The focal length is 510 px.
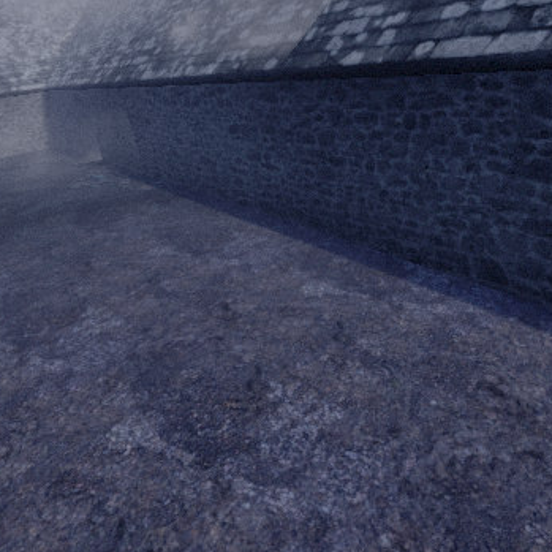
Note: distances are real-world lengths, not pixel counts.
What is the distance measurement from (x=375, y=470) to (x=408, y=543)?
0.63 meters

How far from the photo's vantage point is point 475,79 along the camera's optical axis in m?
5.99

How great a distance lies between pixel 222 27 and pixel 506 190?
7.82m

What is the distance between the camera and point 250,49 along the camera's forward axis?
948cm

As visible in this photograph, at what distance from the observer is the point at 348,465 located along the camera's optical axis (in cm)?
447

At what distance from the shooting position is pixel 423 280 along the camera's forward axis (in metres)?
7.27

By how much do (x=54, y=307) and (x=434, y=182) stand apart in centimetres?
573

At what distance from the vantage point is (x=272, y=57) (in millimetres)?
8720

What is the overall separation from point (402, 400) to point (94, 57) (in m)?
18.1

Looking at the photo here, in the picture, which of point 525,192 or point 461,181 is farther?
point 461,181

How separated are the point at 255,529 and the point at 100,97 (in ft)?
52.6

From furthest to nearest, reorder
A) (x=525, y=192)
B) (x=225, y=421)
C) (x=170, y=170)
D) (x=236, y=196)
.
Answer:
(x=170, y=170) → (x=236, y=196) → (x=525, y=192) → (x=225, y=421)

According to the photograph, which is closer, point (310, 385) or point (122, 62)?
point (310, 385)

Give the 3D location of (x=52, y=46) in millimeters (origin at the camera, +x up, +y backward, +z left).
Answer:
(11669, -23248, 11355)

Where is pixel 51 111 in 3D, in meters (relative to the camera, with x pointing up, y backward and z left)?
(7.97, -22.58, 10.91)

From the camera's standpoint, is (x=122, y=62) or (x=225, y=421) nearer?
(x=225, y=421)

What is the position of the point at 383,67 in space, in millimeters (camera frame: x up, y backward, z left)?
(2822, -6657, -1427)

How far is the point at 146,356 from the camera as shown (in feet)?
20.0

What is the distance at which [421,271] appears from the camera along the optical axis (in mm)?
7535

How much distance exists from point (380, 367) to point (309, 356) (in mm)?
758

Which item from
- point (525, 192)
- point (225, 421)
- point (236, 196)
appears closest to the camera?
point (225, 421)

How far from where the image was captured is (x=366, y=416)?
196 inches

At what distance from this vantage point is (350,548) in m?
3.84
